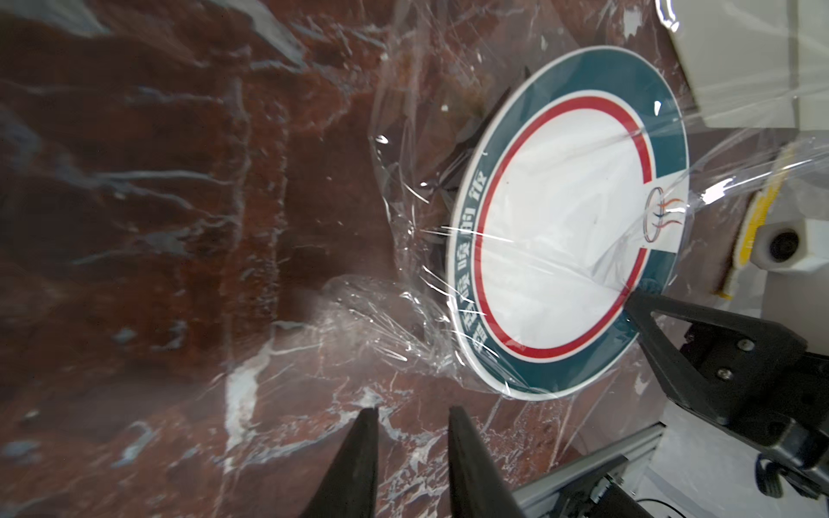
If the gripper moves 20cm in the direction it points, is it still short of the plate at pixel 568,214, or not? no
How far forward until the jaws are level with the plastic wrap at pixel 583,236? It's 110mm.
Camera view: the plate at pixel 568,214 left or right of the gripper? That's right.
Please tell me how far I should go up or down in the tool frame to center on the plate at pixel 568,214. Move 31mm up.
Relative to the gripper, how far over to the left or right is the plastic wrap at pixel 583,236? 110mm to the right.
